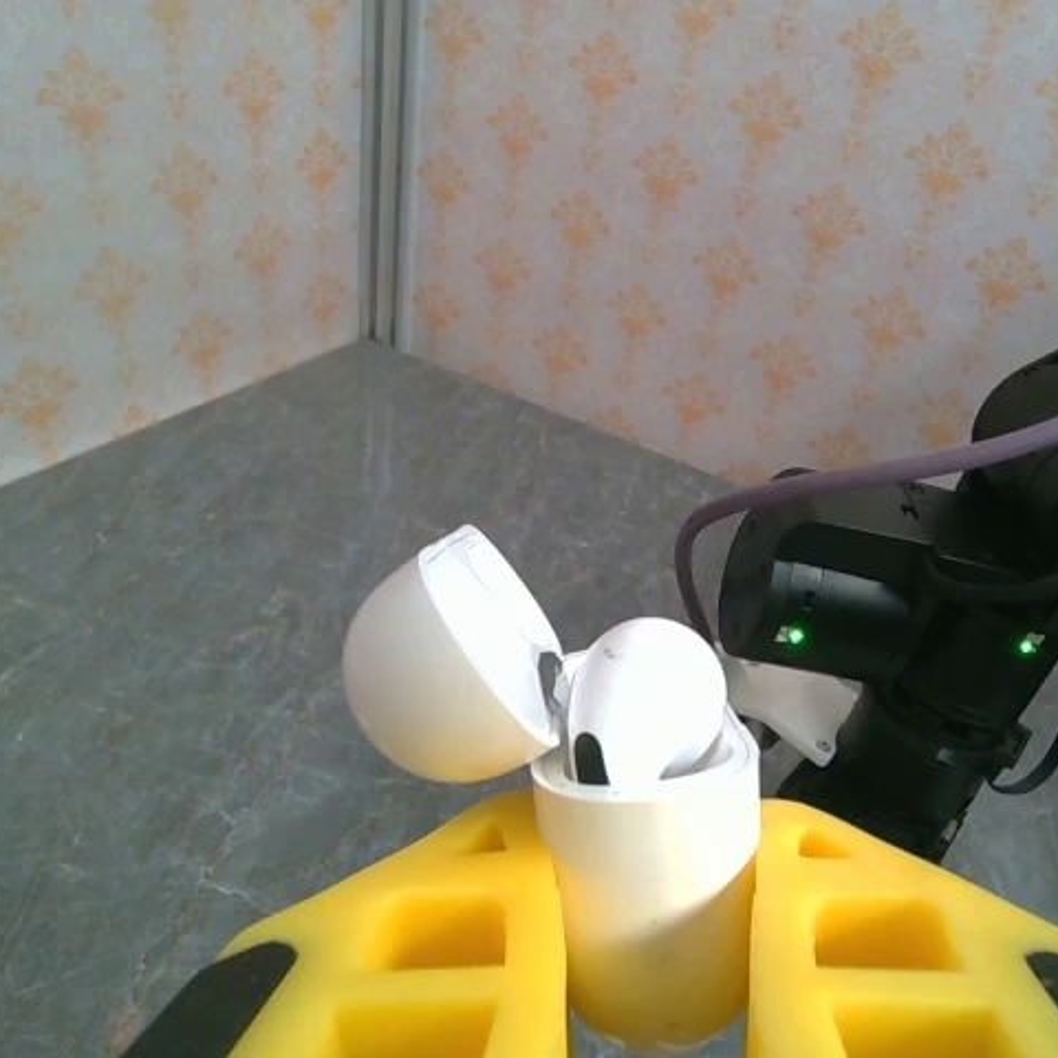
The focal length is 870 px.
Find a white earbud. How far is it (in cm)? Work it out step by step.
Location: (649, 684)
Opposite edges: (569, 702), (724, 702)
Size in pixels = 724 − 569 = 155 px
True size ≈ 1.4 cm
Depth = focal length × true size ÷ size in pixels = 870 × 1.4 ÷ 155 = 7.9 cm
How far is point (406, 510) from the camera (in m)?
0.63
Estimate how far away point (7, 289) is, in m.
0.55
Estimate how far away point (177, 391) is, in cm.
70.1
